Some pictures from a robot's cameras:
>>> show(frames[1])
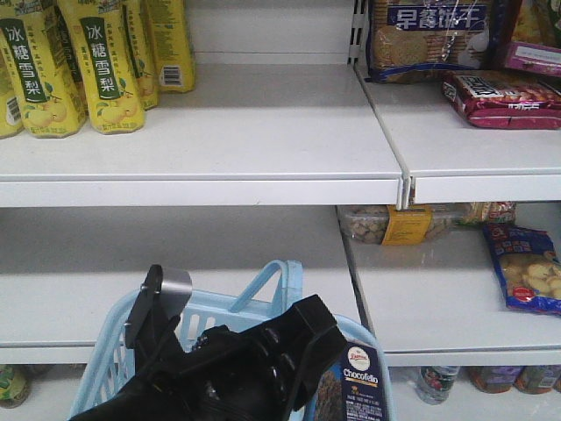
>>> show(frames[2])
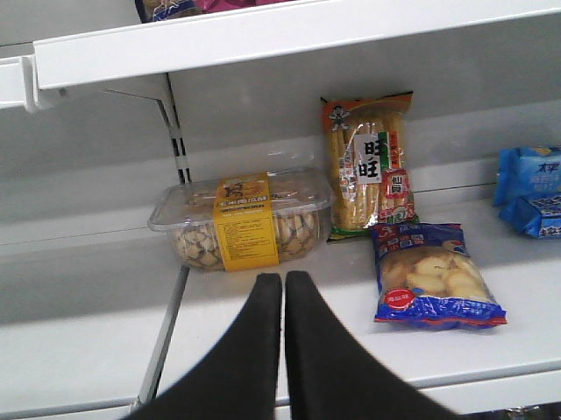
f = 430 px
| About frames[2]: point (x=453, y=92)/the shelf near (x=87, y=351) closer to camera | shelf near (x=87, y=351) |
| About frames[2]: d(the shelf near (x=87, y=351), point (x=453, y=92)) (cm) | 58.9 |
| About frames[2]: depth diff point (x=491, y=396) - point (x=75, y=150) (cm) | -28.8 |
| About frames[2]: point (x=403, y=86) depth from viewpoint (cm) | 63.2 |
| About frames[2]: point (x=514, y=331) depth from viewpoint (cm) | 41.9 |
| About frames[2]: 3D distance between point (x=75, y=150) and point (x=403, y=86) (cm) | 50.2 |
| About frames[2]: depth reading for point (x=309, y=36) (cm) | 27.2 |
